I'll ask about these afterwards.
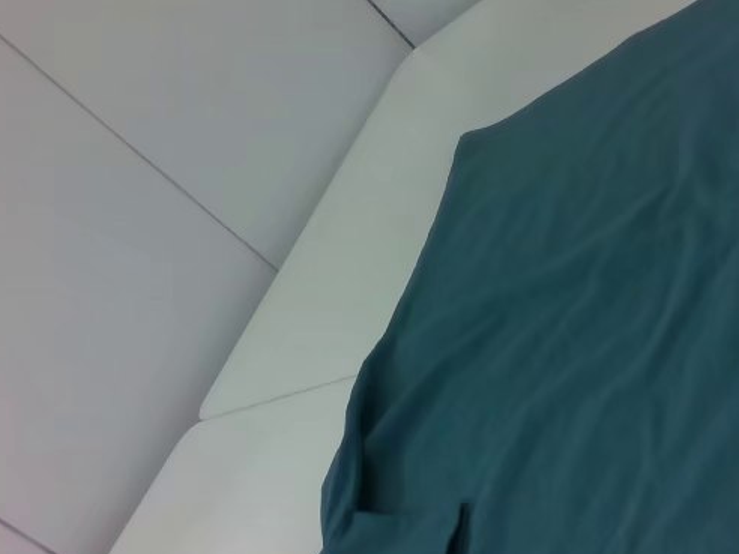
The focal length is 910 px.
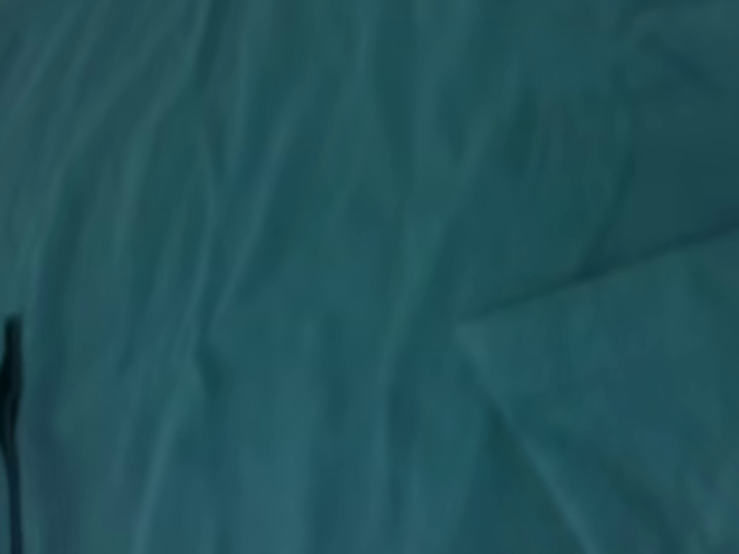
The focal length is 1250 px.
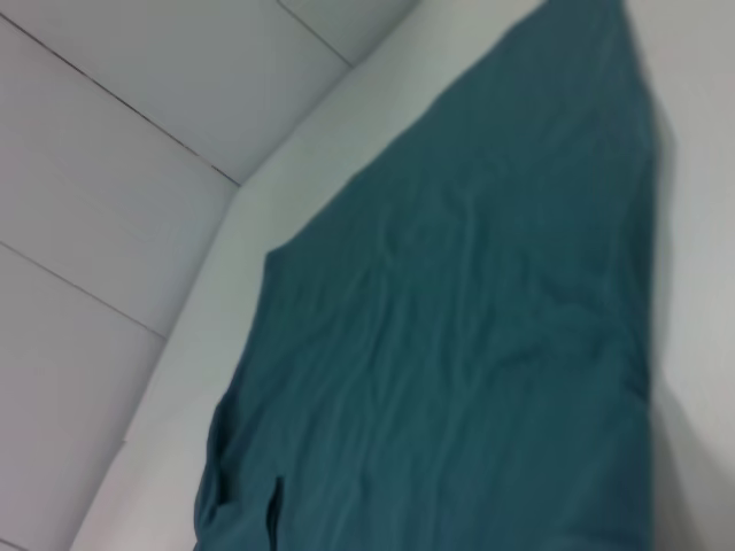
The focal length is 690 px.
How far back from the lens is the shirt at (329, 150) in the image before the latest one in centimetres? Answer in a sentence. The camera sees the shirt at (329, 150) in the image before the latest one at a depth of 35.8cm.
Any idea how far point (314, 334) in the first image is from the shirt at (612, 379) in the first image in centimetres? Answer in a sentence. Going straight from point (314, 334) in the first image to the shirt at (612, 379) in the first image covers 39.4cm.
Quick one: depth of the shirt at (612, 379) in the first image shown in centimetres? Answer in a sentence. The range from the camera to the shirt at (612, 379) in the first image shown is 45.1cm.
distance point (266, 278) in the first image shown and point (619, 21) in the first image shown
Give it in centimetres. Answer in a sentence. Going straight from point (266, 278) in the first image shown to point (619, 21) in the first image shown covers 48.8cm.
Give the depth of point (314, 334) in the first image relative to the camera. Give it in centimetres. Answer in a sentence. The distance from the camera to point (314, 334) in the first image is 80.7cm.
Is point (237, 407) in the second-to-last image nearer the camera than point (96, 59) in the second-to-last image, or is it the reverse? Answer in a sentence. Of the two, point (237, 407) in the second-to-last image and point (96, 59) in the second-to-last image, the one nearest the camera is point (237, 407) in the second-to-last image.
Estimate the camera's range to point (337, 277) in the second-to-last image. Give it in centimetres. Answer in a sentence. The scene depth at point (337, 277) in the second-to-last image is 33.8cm.
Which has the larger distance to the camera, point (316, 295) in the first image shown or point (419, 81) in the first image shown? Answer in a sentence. Seen from the camera, of point (316, 295) in the first image shown and point (419, 81) in the first image shown the further one is point (419, 81) in the first image shown.
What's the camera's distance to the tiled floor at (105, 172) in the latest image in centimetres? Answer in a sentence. From the look of it, the tiled floor at (105, 172) in the latest image is 125.5cm from the camera.
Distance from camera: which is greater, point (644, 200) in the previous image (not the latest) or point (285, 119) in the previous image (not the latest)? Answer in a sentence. Comparing how far point (644, 200) in the previous image (not the latest) and point (285, 119) in the previous image (not the latest) are from the camera, the farther is point (285, 119) in the previous image (not the latest).
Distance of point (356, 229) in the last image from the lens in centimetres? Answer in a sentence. From the lens, point (356, 229) in the last image is about 73.7cm away.
